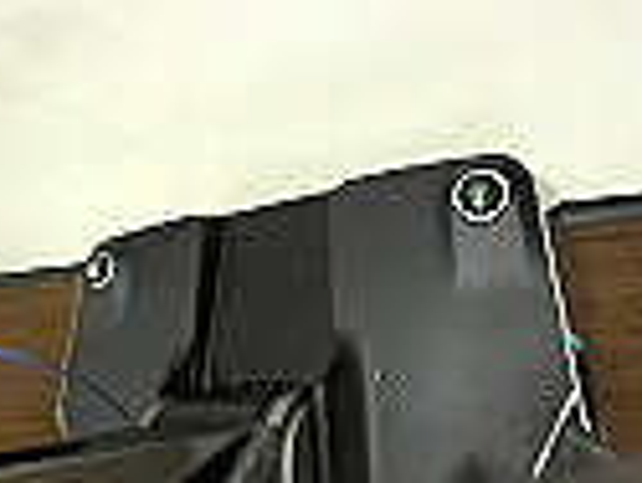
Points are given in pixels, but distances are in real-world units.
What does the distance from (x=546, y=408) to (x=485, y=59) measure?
60.6cm

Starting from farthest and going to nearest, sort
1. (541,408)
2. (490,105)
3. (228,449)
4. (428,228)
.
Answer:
(490,105) → (428,228) → (541,408) → (228,449)

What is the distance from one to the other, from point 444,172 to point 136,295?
1.453ft

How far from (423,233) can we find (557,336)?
0.161 metres

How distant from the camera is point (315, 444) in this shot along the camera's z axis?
0.427m

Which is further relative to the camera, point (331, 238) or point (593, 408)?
point (331, 238)

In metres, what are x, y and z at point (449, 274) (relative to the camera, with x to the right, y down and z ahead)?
(0.130, 0.034, 0.463)

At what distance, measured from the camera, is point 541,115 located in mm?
712

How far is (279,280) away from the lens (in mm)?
593

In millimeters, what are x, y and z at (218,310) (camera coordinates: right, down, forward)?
(-133, 91, 617)

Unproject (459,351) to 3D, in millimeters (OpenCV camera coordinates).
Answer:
(134, 107, 441)

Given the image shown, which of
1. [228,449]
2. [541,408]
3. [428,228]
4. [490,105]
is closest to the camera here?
[228,449]

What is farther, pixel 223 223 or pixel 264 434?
pixel 223 223

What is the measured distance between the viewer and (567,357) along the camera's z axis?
40.2cm

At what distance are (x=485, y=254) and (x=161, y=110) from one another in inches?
34.14

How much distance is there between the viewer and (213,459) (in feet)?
1.008

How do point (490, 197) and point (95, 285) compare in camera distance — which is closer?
point (490, 197)

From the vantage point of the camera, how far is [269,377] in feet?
1.797

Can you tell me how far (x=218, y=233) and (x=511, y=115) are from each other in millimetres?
494

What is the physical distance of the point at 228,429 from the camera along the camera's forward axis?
41.7 cm

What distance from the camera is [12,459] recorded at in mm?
239

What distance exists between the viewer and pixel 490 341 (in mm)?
432

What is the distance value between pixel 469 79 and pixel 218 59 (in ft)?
1.831
